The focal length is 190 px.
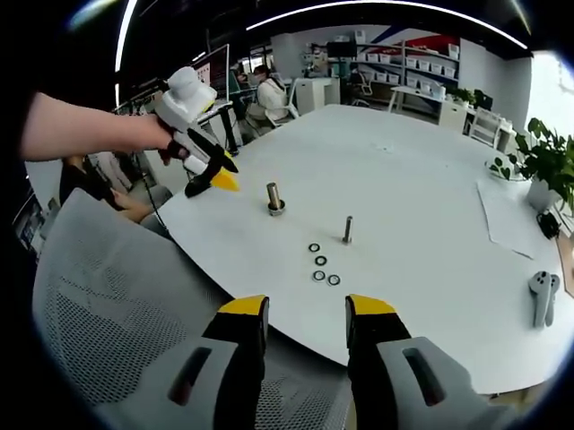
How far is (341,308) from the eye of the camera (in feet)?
0.774

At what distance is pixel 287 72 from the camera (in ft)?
12.317

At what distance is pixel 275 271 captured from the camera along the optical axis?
29.2 centimetres

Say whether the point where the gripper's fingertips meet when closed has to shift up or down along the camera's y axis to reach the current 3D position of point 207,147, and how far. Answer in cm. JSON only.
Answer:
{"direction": "up", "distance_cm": 16.1}

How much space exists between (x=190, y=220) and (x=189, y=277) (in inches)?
6.27

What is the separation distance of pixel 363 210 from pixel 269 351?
30.7 cm

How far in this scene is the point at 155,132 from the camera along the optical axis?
185 mm

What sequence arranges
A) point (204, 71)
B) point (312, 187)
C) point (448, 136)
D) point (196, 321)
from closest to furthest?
1. point (196, 321)
2. point (312, 187)
3. point (204, 71)
4. point (448, 136)

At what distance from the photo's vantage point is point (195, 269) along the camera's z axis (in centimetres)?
32.0

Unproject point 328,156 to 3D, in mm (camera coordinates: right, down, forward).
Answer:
(93, -173, 547)

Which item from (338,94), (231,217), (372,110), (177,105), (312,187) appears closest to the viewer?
(177,105)

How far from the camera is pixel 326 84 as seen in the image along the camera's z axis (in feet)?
10.745

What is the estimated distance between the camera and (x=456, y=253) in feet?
0.847

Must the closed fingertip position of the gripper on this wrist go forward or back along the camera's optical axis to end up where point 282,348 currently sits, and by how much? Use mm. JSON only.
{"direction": "forward", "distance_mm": 79}

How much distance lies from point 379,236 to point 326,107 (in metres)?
1.030

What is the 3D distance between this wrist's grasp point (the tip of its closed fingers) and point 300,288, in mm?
151

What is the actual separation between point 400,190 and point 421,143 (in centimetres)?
37.2

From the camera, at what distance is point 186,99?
17.7 cm

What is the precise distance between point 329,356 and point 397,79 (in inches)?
219.91

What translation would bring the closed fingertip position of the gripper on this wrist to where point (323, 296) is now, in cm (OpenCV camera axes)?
(2.5, 6.4, 12.6)

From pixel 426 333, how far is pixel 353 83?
190.44 inches

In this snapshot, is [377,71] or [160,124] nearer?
[160,124]

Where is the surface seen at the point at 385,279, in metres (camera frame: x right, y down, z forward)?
(0.134, 0.102, 0.256)

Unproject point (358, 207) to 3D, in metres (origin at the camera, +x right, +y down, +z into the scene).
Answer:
(0.125, -0.013, 0.377)

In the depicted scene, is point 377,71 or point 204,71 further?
point 377,71

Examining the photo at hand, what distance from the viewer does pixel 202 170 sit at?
238mm
